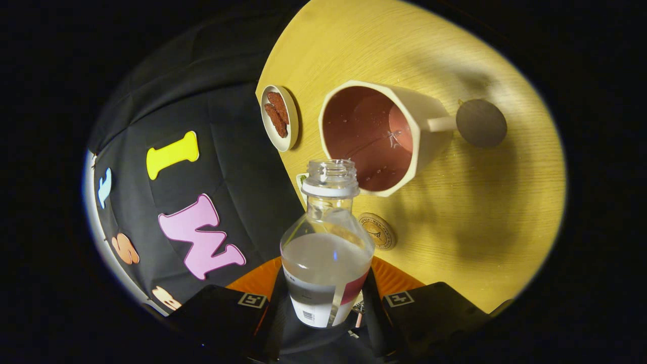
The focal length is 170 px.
1. Need depth of the small white dish from the camera. Use cm. Leave out the unit.
37.4
2. From this vantage point, how far off is the bottle (cm)? Leave out the unit.
8.9
3. For the point at <284, 161> and the cup, whose distance to the camera is larger?
point at <284, 161>
